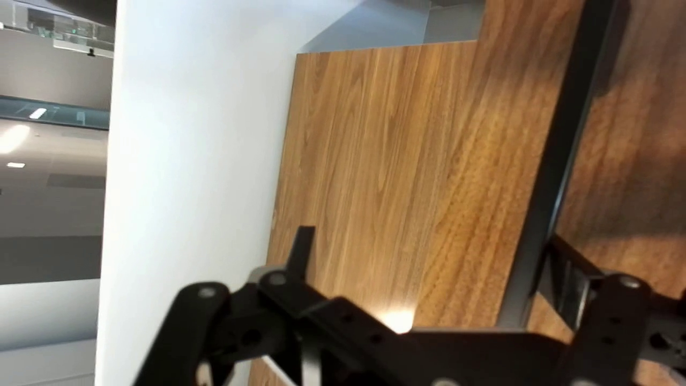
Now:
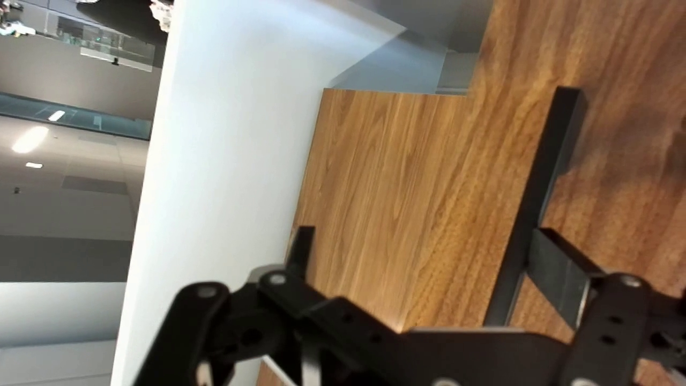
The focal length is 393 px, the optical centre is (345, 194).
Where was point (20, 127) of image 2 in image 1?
[1, 127]
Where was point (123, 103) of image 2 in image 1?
[104, 96]
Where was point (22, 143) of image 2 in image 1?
[3, 144]
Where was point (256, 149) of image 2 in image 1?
[228, 126]
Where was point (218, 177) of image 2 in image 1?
[188, 159]
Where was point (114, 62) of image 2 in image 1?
[90, 53]
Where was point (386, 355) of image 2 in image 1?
on the gripper
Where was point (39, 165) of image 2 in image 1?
[22, 164]
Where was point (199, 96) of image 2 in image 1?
[157, 70]
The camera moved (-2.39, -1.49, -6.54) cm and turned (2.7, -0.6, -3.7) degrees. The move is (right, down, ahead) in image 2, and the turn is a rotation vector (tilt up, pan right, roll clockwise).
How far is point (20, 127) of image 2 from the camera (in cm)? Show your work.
In image 1: (1, 127)
Lens distortion: small
With the camera's turn undone = (1, 127) rotated by (-2.7, 0.6, 3.7) degrees = (15, 125)
Parallax in x = 15 - 20 = -5 px, too small to triangulate
Estimated depth ≈ 521.5 cm
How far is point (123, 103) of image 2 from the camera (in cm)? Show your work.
In image 1: (104, 96)
Lens distortion: small
With the camera's turn undone = (104, 96) rotated by (-2.7, 0.6, 3.7) degrees = (118, 101)
Parallax in x = 118 - 123 = -5 px, too small to triangulate
Estimated depth ≈ 600.5 cm
